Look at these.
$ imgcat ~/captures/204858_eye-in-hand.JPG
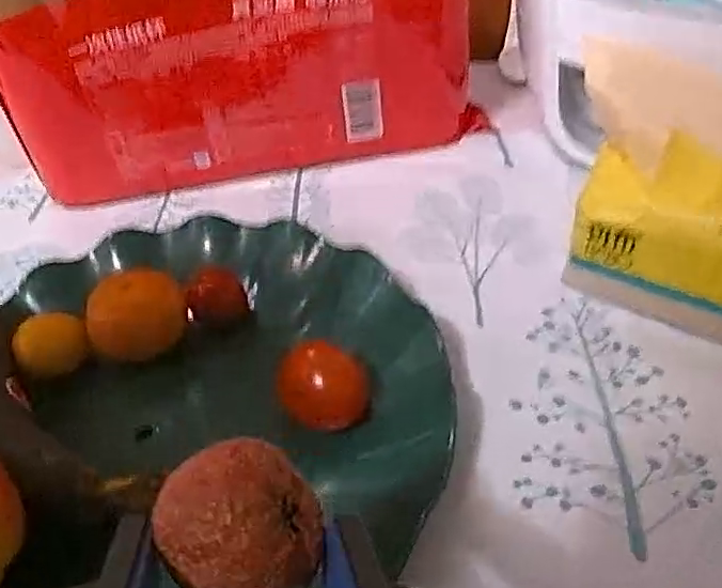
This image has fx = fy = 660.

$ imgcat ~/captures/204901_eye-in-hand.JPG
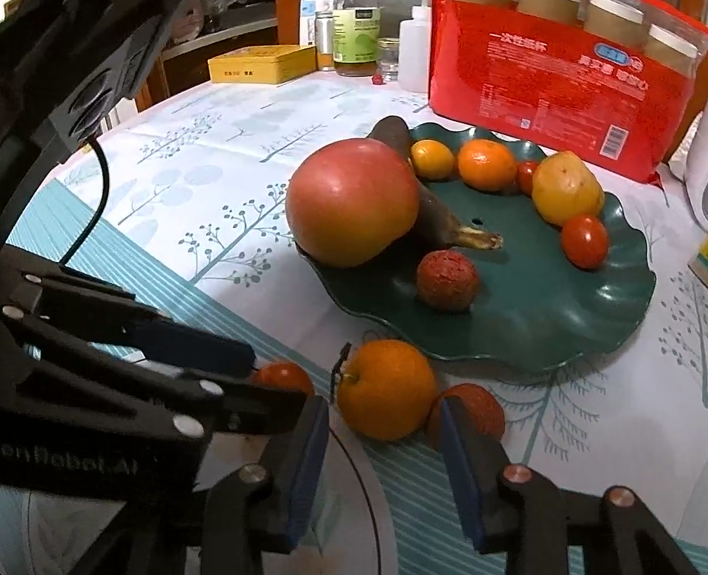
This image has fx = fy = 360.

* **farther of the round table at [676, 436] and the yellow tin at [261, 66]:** yellow tin
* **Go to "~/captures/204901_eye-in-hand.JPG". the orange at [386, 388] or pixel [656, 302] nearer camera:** orange at [386, 388]
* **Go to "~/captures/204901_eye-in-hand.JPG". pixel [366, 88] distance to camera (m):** 0.460
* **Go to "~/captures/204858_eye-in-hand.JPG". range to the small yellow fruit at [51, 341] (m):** 0.268
